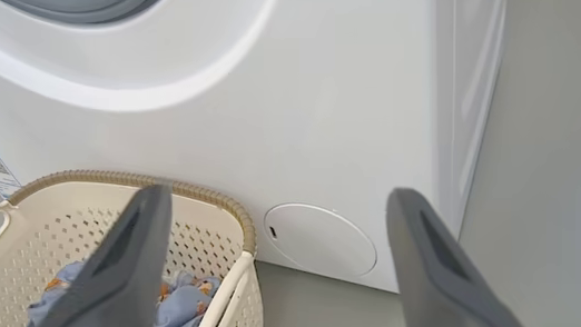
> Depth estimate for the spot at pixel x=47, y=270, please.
~569 mm
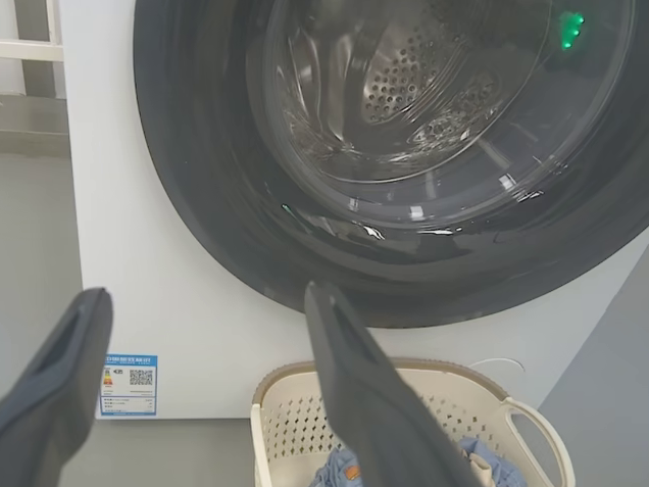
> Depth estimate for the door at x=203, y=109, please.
~366 mm
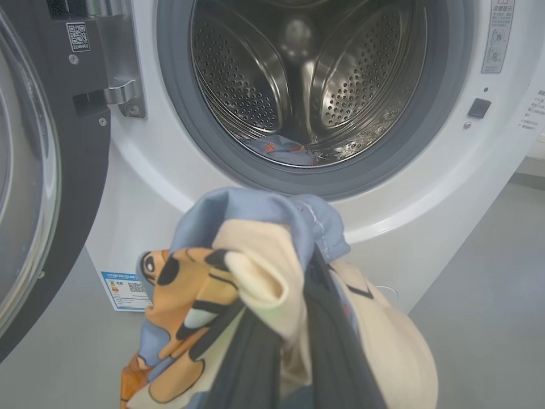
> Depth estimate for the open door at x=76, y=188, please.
~256 mm
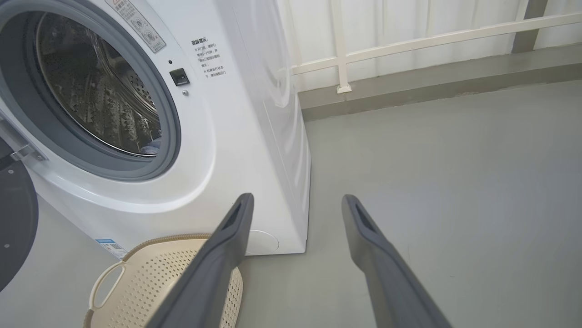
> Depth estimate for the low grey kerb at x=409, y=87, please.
~986 mm
